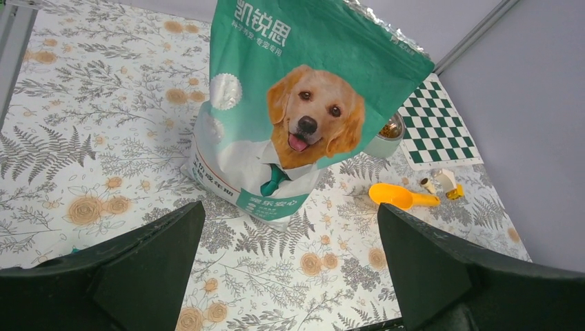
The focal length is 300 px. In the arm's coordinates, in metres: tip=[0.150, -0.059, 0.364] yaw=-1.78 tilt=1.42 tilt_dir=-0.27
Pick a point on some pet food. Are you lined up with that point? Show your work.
Pet food: at (317, 72)
Spot straight below the gripper: (199, 294)
Error right in the image ≈ 0.052 m
Error up in the image ≈ 0.182 m
Image right, in the arm's axes = (cos(yaw), sin(yaw)) = (cos(-1.78), sin(-1.78)) = (-0.208, -0.978)
Image up, in the arm's axes = (-sin(yaw), cos(yaw)) = (0.978, -0.208)
Move = error right × image right + error up × image up = 0.052 × (-0.208, -0.978) + 0.182 × (0.978, -0.208) = (0.167, -0.089) m
New position = tip + move = (0.150, -0.059) + (0.167, -0.089) = (0.317, -0.148) m
Distance to move = √(0.167² + (-0.089)²) = 0.189 m
Lined up (within 0.02 m)? 0.189 ≥ 0.02, so no
